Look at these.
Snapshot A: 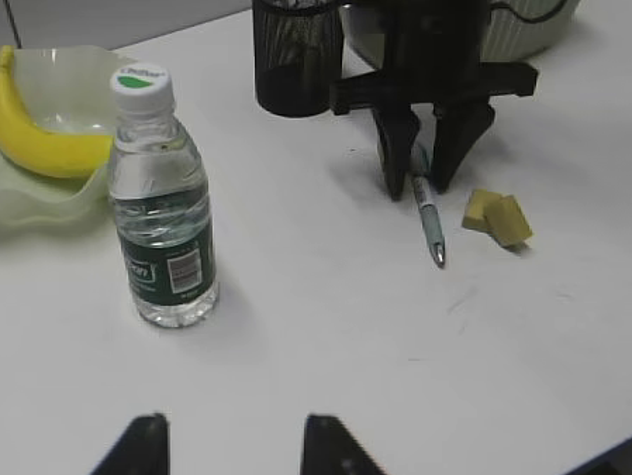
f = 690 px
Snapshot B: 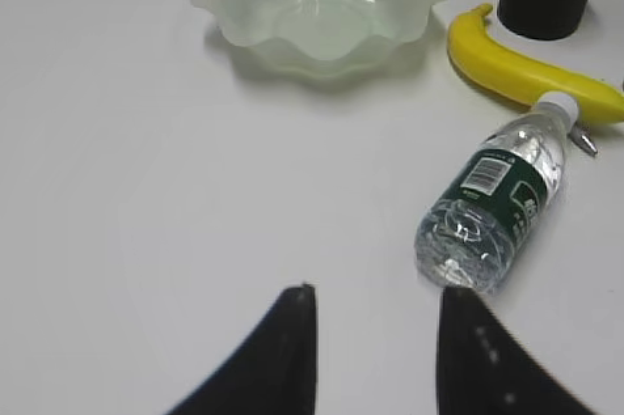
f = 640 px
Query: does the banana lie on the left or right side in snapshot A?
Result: left
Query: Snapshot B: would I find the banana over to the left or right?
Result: right
